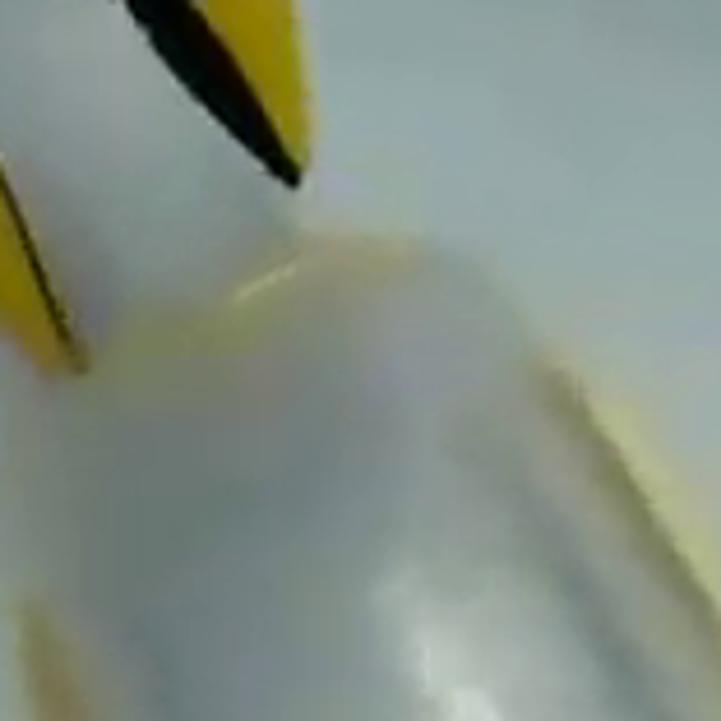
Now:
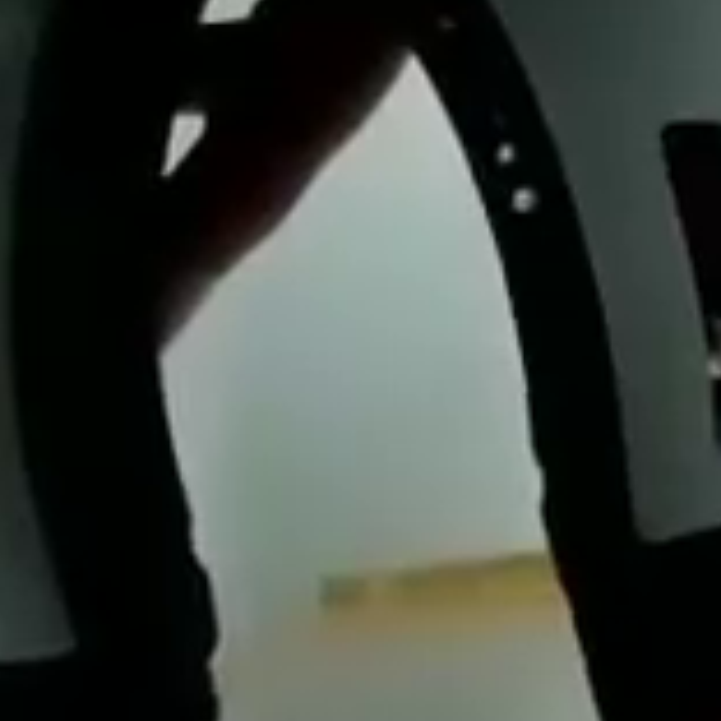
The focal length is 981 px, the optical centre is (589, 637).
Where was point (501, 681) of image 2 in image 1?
[310, 455]
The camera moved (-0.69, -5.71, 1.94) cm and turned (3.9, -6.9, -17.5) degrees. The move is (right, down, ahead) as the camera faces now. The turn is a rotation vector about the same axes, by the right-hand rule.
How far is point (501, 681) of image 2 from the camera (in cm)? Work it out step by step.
Match in image 1: (310, 455)
Lens distortion: too large to triangulate
Depth by eye ≈ 23.7 cm
